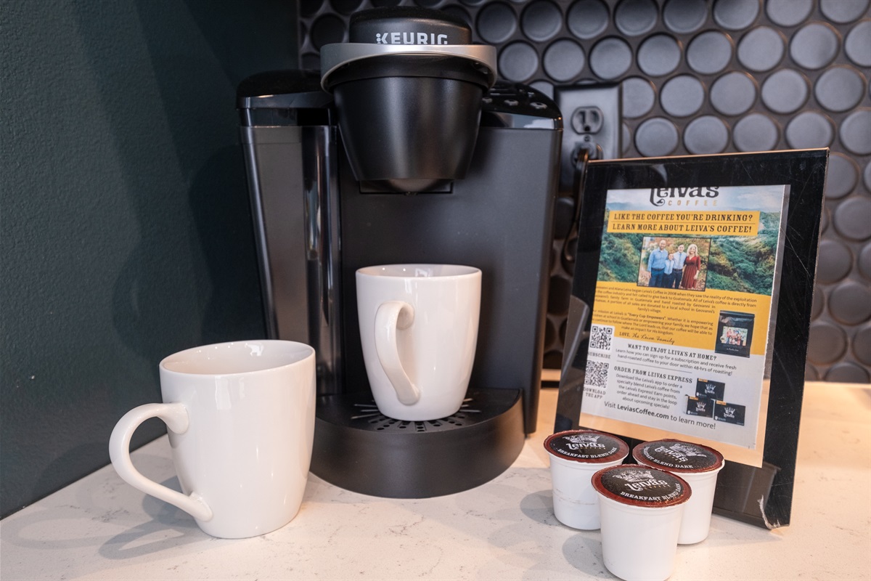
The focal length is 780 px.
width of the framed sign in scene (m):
0.142
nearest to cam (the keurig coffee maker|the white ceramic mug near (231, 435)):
white ceramic mug
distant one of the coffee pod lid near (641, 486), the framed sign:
framed sign
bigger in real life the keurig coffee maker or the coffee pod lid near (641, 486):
keurig coffee maker
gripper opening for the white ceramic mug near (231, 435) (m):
0.097
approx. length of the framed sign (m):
0.210
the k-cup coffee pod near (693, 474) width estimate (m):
0.055
